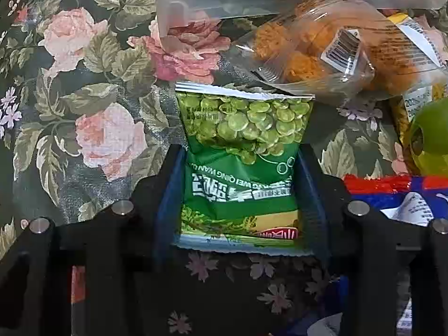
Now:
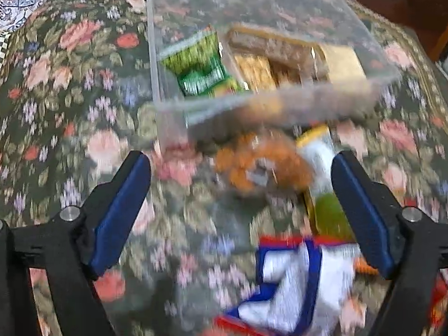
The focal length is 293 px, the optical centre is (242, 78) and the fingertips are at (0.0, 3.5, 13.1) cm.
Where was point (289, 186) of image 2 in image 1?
[381, 83]
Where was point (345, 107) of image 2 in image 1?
out of view
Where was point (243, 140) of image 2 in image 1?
[303, 8]
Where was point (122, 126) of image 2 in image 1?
[101, 1]
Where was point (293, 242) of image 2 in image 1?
[394, 187]
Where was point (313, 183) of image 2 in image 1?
[416, 81]
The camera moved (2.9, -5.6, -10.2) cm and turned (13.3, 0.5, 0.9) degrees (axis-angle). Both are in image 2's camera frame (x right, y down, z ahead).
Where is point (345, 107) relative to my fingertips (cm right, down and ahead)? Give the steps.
Match in image 1: out of view, so can't triangulate
Estimated depth ≈ 30.8 cm
Right of the camera ≈ 11.5 cm
Down from the camera ≈ 3.2 cm
Offset = (right, down, depth) - fingertips = (11.5, 3.2, 30.8) - (0.0, 3.5, 13.1) = (11.5, -0.3, 17.7) cm
If I closed now, would that point be between the fingertips? no
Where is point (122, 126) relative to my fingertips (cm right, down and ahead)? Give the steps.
Match in image 1: (101, 1)
Lens distortion: too large to triangulate
Estimated depth ≈ 27.4 cm
Right of the camera ≈ -12.0 cm
Down from the camera ≈ 4.8 cm
Offset = (right, down, depth) - fingertips = (-12.0, 4.8, 27.4) - (0.0, 3.5, 13.1) = (-12.0, 1.3, 14.3) cm
If I closed now, would that point be between the fingertips? no
